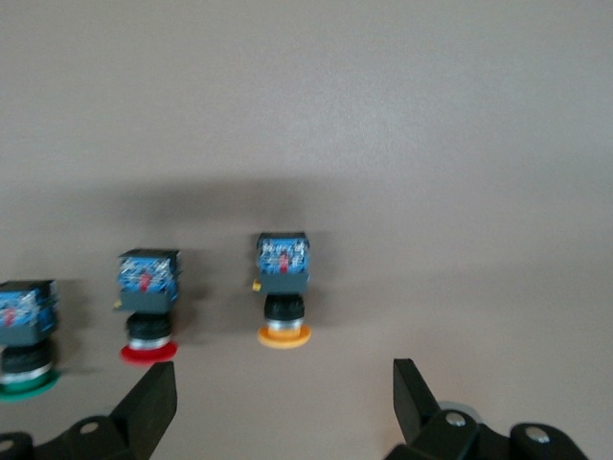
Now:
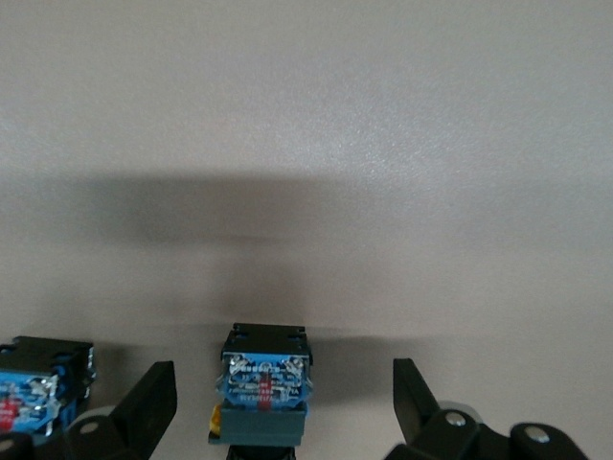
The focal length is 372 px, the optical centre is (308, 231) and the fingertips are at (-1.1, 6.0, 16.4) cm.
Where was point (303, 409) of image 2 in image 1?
[305, 272]
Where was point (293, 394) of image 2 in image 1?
[299, 263]
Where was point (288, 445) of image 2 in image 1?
[299, 291]
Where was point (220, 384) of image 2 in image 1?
[258, 260]
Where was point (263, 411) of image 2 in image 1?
[283, 274]
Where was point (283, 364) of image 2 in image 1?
[293, 246]
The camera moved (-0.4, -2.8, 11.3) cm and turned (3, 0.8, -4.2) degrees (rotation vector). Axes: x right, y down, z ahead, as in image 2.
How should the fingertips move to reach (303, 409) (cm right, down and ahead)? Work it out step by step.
In image 1: (305, 272)
Lens distortion: small
Corrected for the turn = (305, 272) rotated by (-3, -0.8, 4.2) degrees = (296, 291)
Parallax in y = 291 - 409 = -118 px
Pixels from centre = 291 - 231 = 60 px
Depth = (focal length * move down - pixels from centre * move ahead) / parallax = (372 * (-2.8) - 60 * 11.3) / (-118) = (-1041.6 - 678) / (-118) = -1719.6 / (-118) = 14.6 cm
Right of the camera = (x - centre x) * depth / focal length = (303 - 308) * 14.6 / 372 = -0.2 cm
Down from the camera = (y - centre y) * depth / focal length = (409 - 231) * 14.6 / 372 = 7.0 cm
From the fingertips = (right, down, depth) - fingertips = (-0.2, 7.0, 14.6) - (-1.1, 6.0, 16.4) = (0.9, 1.0, -1.8) cm
Between the fingers? yes
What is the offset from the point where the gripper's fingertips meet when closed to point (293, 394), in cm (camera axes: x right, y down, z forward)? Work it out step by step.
In image 1: (299, 263)
Lens distortion: small
Corrected for the turn = (299, 263) rotated by (-3, -0.8, 4.2) degrees = (291, 282)
Parallax in y = 282 - 394 = -112 px
Pixels from centre = 282 - 231 = 51 px
Depth = (focal length * move down - pixels from centre * move ahead) / parallax = (372 * (-2.8) - 51 * 11.3) / (-112) = (-1041.6 - 576.3) / (-112) = -1617.9 / (-112) = 14.4 cm
Right of the camera = (x - centre x) * depth / focal length = (293 - 308) * 14.4 / 372 = -0.6 cm
Down from the camera = (y - centre y) * depth / focal length = (394 - 231) * 14.4 / 372 = 6.3 cm
From the fingertips = (right, down, depth) - fingertips = (-0.6, 6.3, 14.4) - (-1.1, 6.0, 16.4) = (0.5, 0.3, -2.0) cm
Between the fingers? yes
